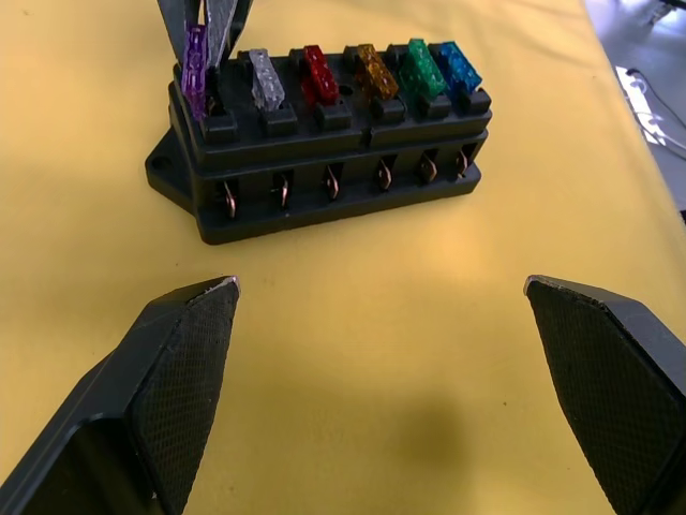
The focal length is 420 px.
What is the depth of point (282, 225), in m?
0.127
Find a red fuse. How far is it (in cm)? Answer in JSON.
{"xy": [319, 88], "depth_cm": 11.8}
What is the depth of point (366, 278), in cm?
12.8
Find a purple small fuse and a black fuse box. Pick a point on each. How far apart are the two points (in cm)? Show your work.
Purple small fuse: at (196, 34), depth ~ 10.7 cm
Black fuse box: at (253, 172), depth ~ 11.3 cm
Gap in the image plane ~ 3.6 cm
Depth gap = 11.3 - 10.7 = 0.6 cm
Straight-line distance = sqrt(gap in the image plane**2 + depth gap**2) = sqrt(3.6**2 + 0.6**2) = 3.6 cm
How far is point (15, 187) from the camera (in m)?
0.117
